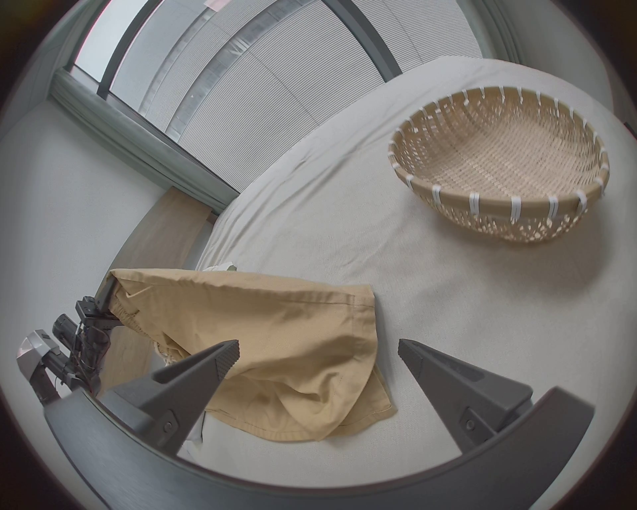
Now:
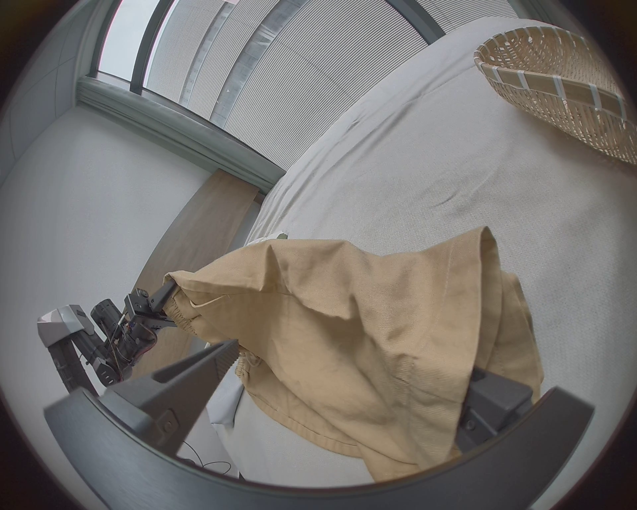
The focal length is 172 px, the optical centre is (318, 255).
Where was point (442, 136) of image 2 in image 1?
[358, 201]
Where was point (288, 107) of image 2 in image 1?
[245, 132]
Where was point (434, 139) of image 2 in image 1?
[352, 203]
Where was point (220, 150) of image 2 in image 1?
[176, 168]
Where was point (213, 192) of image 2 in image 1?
[167, 211]
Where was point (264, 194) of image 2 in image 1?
[216, 215]
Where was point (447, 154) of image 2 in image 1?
[357, 221]
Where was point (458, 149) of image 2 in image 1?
[365, 218]
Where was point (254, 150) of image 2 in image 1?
[209, 170]
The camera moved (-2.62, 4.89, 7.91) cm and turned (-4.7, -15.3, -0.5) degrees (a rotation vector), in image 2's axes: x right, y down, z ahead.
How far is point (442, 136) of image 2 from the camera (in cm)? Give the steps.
Match in image 1: (358, 201)
Lens distortion: too large to triangulate
Depth by eye ≈ 17.8 cm
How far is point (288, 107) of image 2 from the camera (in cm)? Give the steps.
Match in image 1: (245, 132)
Lens distortion: too large to triangulate
Depth by eye ≈ 90.2 cm
